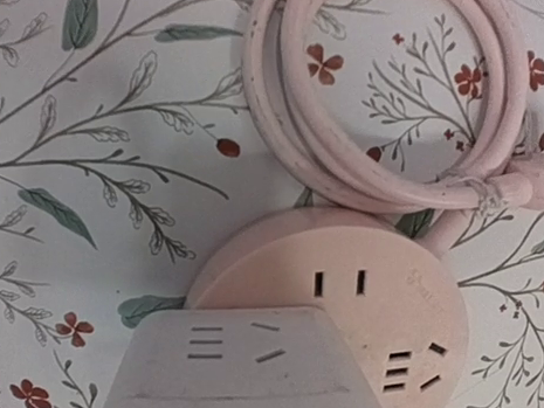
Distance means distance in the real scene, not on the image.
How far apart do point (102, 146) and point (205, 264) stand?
0.177 feet

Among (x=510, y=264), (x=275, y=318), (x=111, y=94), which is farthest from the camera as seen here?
(x=510, y=264)

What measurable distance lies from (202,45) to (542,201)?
12.6 cm

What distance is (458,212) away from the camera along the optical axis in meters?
0.141

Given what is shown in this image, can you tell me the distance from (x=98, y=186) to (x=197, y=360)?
0.076 m

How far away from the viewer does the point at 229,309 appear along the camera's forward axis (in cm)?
11.0

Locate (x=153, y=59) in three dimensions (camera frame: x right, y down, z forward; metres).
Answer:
(-0.038, -0.048, 0.122)

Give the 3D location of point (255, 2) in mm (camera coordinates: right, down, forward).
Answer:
(-4, -65, 118)

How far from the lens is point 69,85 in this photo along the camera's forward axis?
0.120m

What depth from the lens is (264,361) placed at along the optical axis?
0.259 ft

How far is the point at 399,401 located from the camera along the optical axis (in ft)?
0.402

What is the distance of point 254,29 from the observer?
0.120 m

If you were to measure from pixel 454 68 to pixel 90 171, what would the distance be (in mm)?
136

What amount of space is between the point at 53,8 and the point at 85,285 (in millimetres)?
102

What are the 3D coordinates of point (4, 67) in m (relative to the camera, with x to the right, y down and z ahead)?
(-0.095, -0.051, 0.115)

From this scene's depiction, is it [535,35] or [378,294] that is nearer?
[378,294]

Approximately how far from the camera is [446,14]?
0.425 feet

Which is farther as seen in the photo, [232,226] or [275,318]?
[232,226]

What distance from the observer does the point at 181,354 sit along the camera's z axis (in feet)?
0.266

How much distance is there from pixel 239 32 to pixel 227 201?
0.057 metres

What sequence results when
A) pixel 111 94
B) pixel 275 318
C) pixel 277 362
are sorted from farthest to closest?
pixel 111 94 → pixel 275 318 → pixel 277 362

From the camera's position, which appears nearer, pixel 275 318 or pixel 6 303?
pixel 275 318

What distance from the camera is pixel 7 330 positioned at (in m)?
0.132
